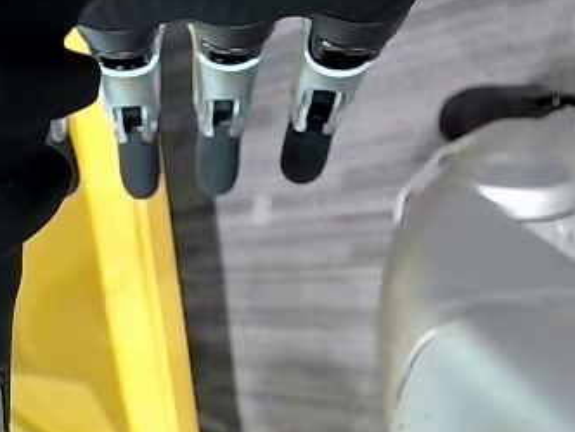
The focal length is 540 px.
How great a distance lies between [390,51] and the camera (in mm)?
627

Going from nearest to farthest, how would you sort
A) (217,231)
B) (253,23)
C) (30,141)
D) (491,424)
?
1. (30,141)
2. (253,23)
3. (491,424)
4. (217,231)

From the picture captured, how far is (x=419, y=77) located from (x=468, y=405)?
476mm

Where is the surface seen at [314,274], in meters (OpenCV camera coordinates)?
(0.031, 0.073, 0.684)

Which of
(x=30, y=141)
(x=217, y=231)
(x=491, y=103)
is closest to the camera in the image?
(x=30, y=141)

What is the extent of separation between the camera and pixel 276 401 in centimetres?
72.8

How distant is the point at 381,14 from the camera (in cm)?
10.6

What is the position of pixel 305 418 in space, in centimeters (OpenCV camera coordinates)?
(2.4, 26.8, 71.4)

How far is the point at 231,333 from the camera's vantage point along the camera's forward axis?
0.74 metres

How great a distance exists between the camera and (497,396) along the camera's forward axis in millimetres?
189

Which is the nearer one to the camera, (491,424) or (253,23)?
(253,23)

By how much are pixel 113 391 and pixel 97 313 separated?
99mm

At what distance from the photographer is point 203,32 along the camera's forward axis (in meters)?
0.14

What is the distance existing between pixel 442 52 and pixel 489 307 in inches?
17.57

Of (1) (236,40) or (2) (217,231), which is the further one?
(2) (217,231)

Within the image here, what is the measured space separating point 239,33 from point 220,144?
0.148 feet

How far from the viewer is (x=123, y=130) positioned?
0.529 ft

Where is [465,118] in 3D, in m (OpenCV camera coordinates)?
(0.172, -0.093, 0.605)

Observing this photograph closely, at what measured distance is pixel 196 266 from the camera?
0.75m

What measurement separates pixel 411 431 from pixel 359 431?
51.2cm

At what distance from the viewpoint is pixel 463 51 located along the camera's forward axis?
0.60 m

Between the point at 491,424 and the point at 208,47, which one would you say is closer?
the point at 208,47
